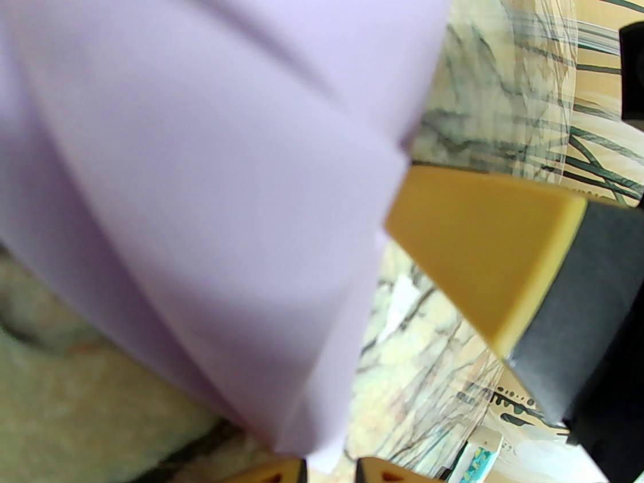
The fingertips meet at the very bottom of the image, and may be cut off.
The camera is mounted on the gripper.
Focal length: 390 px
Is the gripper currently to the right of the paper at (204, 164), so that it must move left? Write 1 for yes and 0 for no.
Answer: 1
